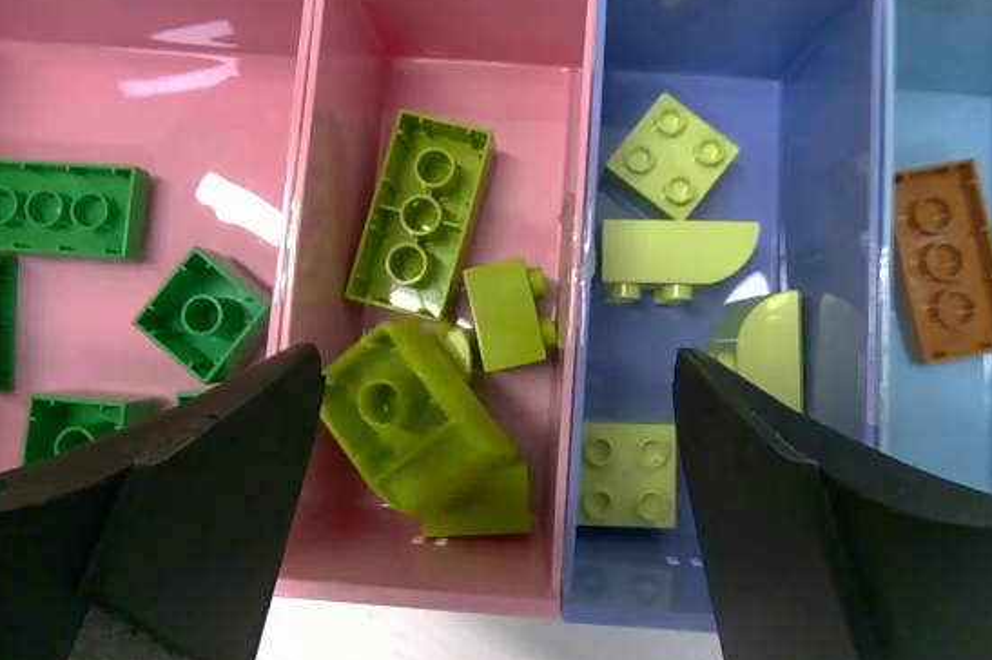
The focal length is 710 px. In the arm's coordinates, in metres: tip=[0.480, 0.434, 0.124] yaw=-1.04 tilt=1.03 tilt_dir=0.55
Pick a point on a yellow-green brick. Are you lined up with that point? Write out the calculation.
Yellow-green brick: at (515, 336)
Going straight down, the gripper lands at: (510, 370)
Error right in the picture ~ 0.001 m
Error up in the picture ~ 0.010 m
Picture right, in the arm's axes = (cos(yaw), sin(yaw)) = (cos(-1.04), sin(-1.04)) = (0.506, -0.862)
Picture up, in the arm's axes = (-sin(yaw), cos(yaw)) = (0.862, 0.506)
Move = error right * picture right + error up * picture up = 0.001 * (0.506, -0.862) + 0.010 * (0.862, 0.506) = (0.009, 0.004) m
Target = tip + move = (0.480, 0.434) + (0.009, 0.004) = (0.489, 0.438) m
Length of the move = sqrt(0.009**2 + 0.004**2) = 0.010 m
Lined up (within 0.02 m)? 0.010 < 0.02, so yes
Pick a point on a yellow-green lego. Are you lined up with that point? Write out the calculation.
Yellow-green lego: at (673, 158)
Going straight down, the gripper lands at: (510, 370)
Error right in the picture ~ 0.050 m
Error up in the picture ~ 0.068 m
Picture right, in the arm's axes = (cos(yaw), sin(yaw)) = (cos(-1.04), sin(-1.04)) = (0.506, -0.862)
Picture up, in the arm's axes = (-sin(yaw), cos(yaw)) = (0.862, 0.506)
Move = error right * picture right + error up * picture up = 0.050 * (0.506, -0.862) + 0.068 * (0.862, 0.506) = (0.084, -0.009) m
Target = tip + move = (0.480, 0.434) + (0.084, -0.009) = (0.564, 0.425) m
Length of the move = sqrt(0.084**2 + (-0.009)**2) = 0.084 m
Lined up (within 0.02 m)? 0.084 >= 0.02, so no
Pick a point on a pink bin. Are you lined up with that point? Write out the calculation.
Pink bin: at (472, 37)
Going straight down, the gripper lands at: (510, 370)
Error right in the picture ~ -0.014 m
Error up in the picture ~ 0.108 m
Picture right, in the arm's axes = (cos(yaw), sin(yaw)) = (cos(-1.04), sin(-1.04)) = (0.506, -0.862)
Picture up, in the arm's axes = (-sin(yaw), cos(yaw)) = (0.862, 0.506)
Move = error right * picture right + error up * picture up = -0.014 * (0.506, -0.862) + 0.108 * (0.862, 0.506) = (0.086, 0.067) m
Target = tip + move = (0.480, 0.434) + (0.086, 0.067) = (0.566, 0.501) m
Length of the move = sqrt(0.086**2 + 0.067**2) = 0.109 m
Lined up (within 0.02 m)? 0.109 >= 0.02, so no
